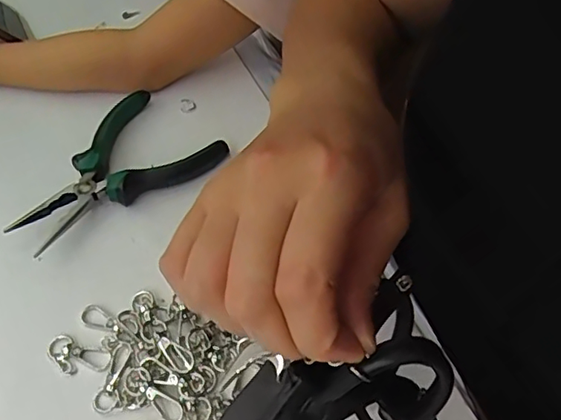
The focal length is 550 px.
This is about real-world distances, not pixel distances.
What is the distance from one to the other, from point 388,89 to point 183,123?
205mm

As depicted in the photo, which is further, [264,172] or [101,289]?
[101,289]

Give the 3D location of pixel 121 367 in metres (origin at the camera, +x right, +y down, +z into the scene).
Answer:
(-0.092, 0.091, 0.318)

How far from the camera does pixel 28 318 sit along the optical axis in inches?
13.25

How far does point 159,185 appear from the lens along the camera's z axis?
0.39 m

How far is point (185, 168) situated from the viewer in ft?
1.30

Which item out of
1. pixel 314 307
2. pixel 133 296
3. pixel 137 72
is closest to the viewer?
pixel 314 307

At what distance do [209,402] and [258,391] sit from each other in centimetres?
9.1

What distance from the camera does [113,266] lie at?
0.36 metres

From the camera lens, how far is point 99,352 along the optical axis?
1.067 feet

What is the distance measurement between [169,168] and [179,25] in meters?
0.13

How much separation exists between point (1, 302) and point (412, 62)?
28.9cm

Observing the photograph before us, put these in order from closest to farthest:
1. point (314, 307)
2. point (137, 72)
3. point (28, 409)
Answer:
point (314, 307) < point (28, 409) < point (137, 72)

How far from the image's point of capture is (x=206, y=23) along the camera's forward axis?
44.3 cm

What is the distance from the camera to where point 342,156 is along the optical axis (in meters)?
0.18

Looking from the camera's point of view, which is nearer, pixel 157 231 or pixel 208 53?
pixel 157 231

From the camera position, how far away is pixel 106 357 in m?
0.32

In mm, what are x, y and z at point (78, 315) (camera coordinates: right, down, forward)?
(-125, 65, 339)

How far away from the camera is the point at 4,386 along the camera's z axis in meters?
0.32

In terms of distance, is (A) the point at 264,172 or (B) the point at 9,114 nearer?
(A) the point at 264,172

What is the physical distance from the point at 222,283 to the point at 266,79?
0.34m

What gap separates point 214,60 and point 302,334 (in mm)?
341

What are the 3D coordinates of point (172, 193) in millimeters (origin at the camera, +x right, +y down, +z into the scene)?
(-79, -12, 398)
